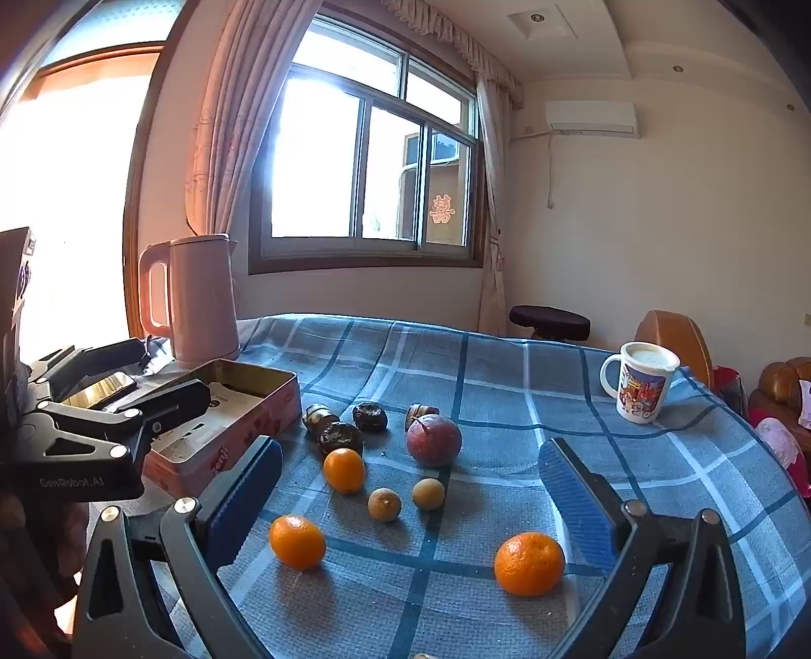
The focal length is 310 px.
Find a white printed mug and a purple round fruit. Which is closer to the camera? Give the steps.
White printed mug: at (641, 387), depth ≈ 33.6 cm
Purple round fruit: at (433, 438), depth ≈ 26.4 cm
Comparison: 26.4 < 33.6
Answer: purple round fruit
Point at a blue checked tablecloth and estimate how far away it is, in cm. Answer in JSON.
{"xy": [507, 406], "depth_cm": 40.2}
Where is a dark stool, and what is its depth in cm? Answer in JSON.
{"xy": [550, 322], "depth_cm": 191.8}
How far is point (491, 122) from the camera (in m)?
1.848
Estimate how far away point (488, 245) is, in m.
2.376
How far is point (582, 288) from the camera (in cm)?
216.4
